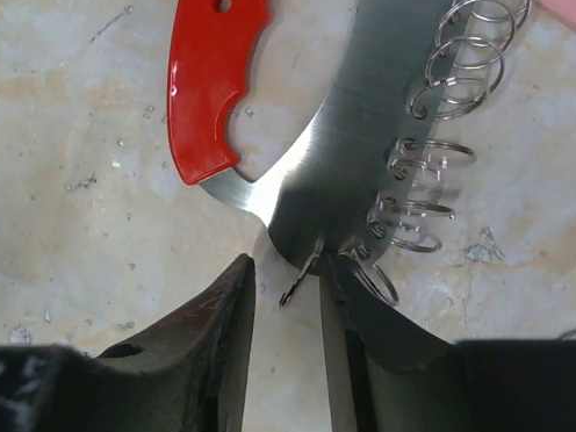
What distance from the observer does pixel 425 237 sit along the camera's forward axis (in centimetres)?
15.0

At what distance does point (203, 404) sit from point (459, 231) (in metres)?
0.110

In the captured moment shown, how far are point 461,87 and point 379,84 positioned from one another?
26 millimetres

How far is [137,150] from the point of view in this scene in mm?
158

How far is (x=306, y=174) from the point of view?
15.2cm

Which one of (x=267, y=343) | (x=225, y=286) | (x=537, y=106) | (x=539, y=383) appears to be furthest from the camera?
(x=267, y=343)

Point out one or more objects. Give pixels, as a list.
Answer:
- keyring (348,129)

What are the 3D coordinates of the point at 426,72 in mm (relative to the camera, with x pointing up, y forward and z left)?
(46, 142, -44)

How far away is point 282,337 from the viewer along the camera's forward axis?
0.162m

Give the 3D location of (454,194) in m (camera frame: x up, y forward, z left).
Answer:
(0.007, 0.146, -0.054)

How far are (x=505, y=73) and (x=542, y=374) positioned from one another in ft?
0.426

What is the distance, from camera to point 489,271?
149 millimetres

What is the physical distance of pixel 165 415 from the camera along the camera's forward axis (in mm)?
52

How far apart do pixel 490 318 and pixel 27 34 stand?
0.186 metres

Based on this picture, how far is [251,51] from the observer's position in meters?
0.146

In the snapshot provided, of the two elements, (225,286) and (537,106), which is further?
(537,106)

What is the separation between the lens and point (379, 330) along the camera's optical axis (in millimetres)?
84

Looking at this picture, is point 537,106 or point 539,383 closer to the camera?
point 539,383
